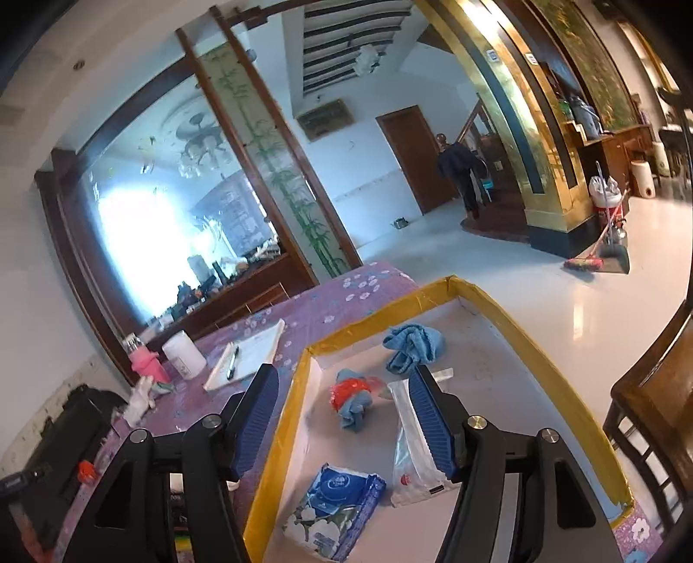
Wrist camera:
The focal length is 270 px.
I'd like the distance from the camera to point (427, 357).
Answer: 0.8 feet
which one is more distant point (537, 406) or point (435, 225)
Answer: point (435, 225)
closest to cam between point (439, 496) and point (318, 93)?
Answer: point (439, 496)
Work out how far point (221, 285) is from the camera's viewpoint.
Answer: 4.4 feet
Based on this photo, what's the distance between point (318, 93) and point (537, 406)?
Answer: 16.6 feet
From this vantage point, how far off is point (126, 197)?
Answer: 4.5 feet
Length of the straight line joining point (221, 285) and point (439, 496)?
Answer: 4.7 feet
